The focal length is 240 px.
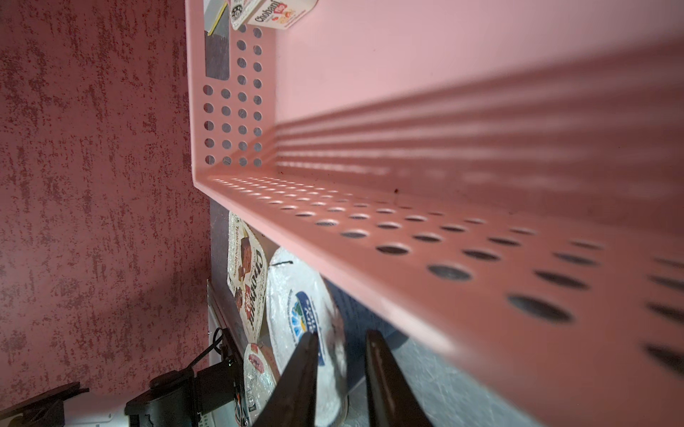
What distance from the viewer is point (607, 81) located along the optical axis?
0.073m

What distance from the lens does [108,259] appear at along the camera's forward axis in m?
0.546

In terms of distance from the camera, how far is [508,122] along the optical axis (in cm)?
9.4

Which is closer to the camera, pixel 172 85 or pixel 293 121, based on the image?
pixel 293 121

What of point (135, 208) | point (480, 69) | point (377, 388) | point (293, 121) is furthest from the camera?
point (135, 208)

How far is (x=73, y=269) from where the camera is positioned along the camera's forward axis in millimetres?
512

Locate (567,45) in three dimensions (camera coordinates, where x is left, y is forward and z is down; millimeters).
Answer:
(-77, 80, -51)

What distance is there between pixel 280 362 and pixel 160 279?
0.643 metres

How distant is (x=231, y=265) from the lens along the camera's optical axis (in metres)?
0.289

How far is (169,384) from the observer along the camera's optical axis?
1.190ft

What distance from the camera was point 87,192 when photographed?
0.506 metres

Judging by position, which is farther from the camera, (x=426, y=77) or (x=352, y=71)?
(x=352, y=71)

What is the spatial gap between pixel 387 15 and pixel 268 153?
16.7cm

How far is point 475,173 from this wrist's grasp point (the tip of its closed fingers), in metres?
0.089

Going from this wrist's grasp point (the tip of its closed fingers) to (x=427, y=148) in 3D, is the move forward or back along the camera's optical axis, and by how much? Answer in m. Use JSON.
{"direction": "forward", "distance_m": 0.027}

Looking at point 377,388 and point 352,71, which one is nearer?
point 377,388

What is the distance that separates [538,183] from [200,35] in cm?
26.7

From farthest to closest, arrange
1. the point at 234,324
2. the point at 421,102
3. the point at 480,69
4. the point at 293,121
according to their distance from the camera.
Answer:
1. the point at 234,324
2. the point at 293,121
3. the point at 421,102
4. the point at 480,69

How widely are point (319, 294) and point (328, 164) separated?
0.109 m

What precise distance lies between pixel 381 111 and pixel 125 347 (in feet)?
2.644

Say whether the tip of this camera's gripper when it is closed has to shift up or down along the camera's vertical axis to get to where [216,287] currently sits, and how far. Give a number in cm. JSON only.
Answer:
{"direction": "down", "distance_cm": 13.1}

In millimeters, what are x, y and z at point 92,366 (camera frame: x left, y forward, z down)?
(575, 561, 346)

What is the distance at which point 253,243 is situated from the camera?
0.727 ft

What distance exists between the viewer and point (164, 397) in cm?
34.3

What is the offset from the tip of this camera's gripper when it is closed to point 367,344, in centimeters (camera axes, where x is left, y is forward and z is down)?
(-1.0, -0.8, -0.4)

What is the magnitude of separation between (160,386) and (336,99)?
45.4cm

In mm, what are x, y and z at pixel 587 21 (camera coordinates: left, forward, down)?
(-80, 76, -56)
